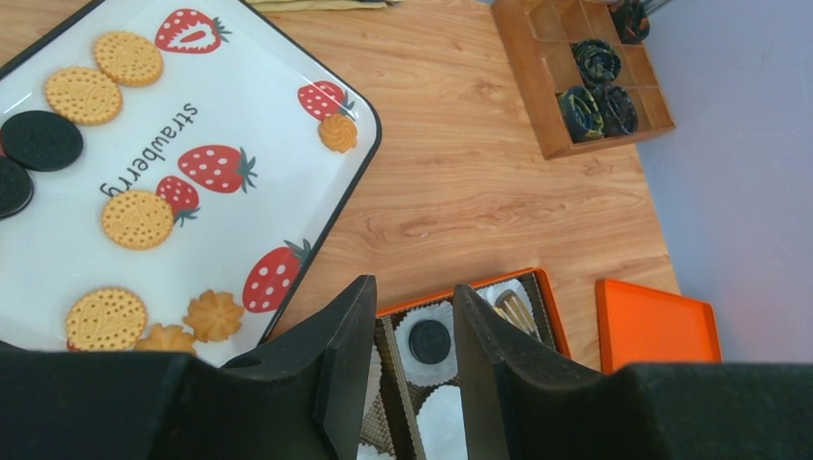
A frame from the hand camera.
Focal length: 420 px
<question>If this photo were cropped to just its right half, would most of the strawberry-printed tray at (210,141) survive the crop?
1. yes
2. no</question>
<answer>2.</answer>
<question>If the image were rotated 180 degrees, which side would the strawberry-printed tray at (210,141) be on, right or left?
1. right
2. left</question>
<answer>1.</answer>
